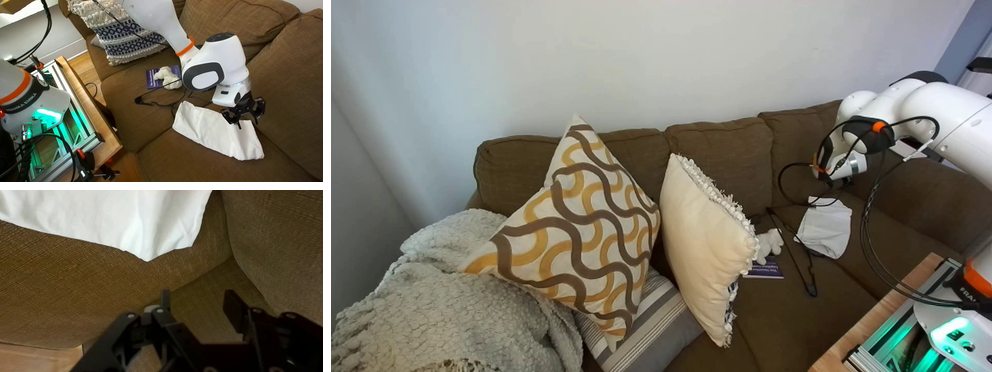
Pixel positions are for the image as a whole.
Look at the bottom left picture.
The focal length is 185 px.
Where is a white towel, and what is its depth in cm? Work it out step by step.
Pixel: (108, 217)
Opposite edges: (18, 225), (200, 225)
Size in the image = 200 - 18 = 182 px
Physical size: about 26.9 cm
Depth = focal length * physical size / size in the image = 185 * 26.9 / 182 = 27.3 cm
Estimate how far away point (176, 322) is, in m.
0.105
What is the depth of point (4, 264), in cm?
28.9
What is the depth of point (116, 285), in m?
0.427
